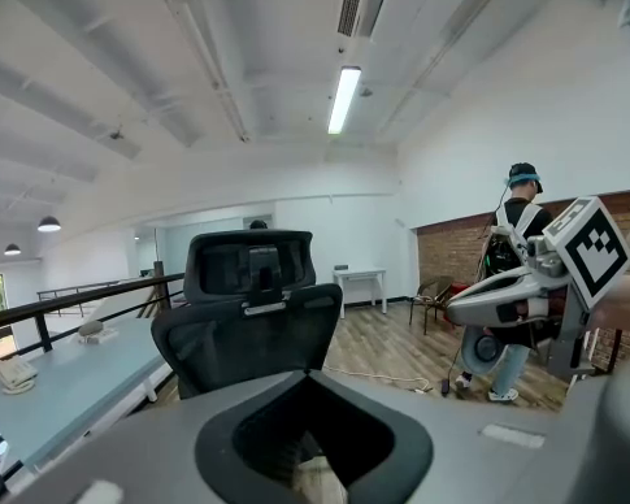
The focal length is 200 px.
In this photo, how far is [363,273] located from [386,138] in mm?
2699

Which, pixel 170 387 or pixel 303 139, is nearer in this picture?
pixel 170 387

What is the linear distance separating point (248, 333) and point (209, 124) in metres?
3.86

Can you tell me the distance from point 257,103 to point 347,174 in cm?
195.8

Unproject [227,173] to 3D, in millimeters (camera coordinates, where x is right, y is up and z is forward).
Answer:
(-1600, 1501, 3396)

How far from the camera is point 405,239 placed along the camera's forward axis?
3.67m

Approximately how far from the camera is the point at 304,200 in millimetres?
3539

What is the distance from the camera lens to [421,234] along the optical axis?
11.264 feet

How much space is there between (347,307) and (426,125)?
3.48 meters

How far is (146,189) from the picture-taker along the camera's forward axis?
3.18m

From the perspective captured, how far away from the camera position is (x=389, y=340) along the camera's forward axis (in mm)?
2167

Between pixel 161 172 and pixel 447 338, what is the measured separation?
5.53 m

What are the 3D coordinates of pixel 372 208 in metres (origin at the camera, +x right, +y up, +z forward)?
(1.082, 0.836, 3.665)

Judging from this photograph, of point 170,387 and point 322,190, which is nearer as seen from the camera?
point 170,387

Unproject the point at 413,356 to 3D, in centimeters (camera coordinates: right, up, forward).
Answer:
(103.7, -105.6, 174.0)

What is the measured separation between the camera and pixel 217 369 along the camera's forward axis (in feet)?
1.33

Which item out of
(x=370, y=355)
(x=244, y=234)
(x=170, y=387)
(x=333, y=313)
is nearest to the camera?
(x=244, y=234)

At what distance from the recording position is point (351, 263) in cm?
357.8

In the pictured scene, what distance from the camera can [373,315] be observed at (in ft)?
10.25

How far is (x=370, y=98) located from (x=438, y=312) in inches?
133.57

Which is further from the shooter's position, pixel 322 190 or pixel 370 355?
pixel 322 190

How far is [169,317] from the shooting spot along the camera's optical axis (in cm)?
33.6

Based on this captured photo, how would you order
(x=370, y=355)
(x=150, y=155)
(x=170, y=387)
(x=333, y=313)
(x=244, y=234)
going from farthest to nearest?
(x=150, y=155), (x=370, y=355), (x=170, y=387), (x=333, y=313), (x=244, y=234)
